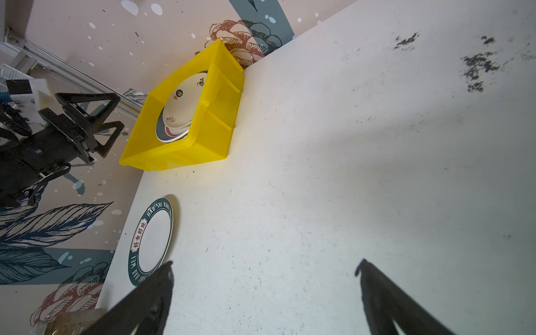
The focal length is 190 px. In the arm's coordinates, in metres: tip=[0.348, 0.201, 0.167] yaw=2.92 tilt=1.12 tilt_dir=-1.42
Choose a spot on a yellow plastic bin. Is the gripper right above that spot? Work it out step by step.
Yellow plastic bin: at (151, 155)
Spot straight below the gripper: (351, 276)
Offset right in the picture: about -0.346 m
Offset up in the picture: about 0.224 m
Picture right, in the arm's axes = (cos(yaw), sin(yaw)) = (cos(2.92), sin(2.92)) = (-0.976, 0.220)
Picture up, in the arm's axes = (-sin(yaw), cos(yaw)) = (-0.220, -0.976)
Move = offset right * picture right + offset up * picture up = -0.346 * (-0.976, 0.220) + 0.224 * (-0.220, -0.976) = (0.288, -0.295) m
Goal = tip + move = (0.348, 0.201) + (0.288, -0.295) = (0.636, -0.094) m
Distance to move = sqrt(0.288^2 + (-0.295)^2) = 0.412 m
Lined up (within 0.02 m)? 0.412 >= 0.02, so no
